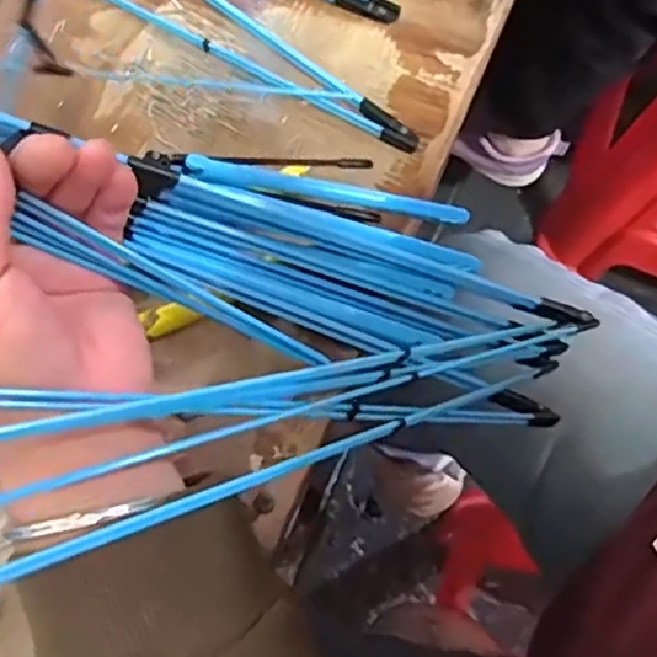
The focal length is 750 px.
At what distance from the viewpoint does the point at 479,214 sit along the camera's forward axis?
4.273 ft

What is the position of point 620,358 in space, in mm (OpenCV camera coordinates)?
(170, 16, 464)

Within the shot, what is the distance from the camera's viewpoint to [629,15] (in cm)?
60.6

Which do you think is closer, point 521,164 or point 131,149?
point 131,149

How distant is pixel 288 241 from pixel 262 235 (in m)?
0.012

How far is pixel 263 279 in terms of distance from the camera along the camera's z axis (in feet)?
1.034

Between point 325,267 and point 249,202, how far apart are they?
0.147 ft

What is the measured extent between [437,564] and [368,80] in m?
0.855

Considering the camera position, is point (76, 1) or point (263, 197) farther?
point (76, 1)

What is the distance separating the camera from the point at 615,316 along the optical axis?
47.5 cm

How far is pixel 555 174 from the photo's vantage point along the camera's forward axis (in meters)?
1.196

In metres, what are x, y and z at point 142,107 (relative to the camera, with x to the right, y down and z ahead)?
(-0.096, -0.114, 0.372)

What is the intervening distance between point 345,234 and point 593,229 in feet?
3.172

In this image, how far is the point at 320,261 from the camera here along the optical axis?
325mm

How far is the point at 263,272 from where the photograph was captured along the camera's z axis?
0.315m

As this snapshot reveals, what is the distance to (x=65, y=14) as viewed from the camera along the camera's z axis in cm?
39.2

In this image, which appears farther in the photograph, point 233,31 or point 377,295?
point 233,31

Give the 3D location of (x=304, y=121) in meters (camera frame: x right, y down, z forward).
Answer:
(-0.012, -0.106, 0.375)

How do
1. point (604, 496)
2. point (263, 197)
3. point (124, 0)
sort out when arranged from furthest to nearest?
point (604, 496) → point (124, 0) → point (263, 197)

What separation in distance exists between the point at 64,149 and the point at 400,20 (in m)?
0.230

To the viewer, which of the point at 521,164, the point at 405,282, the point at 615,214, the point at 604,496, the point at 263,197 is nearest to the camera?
the point at 263,197

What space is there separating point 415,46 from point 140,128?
150 mm

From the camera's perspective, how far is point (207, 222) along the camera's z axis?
302 millimetres
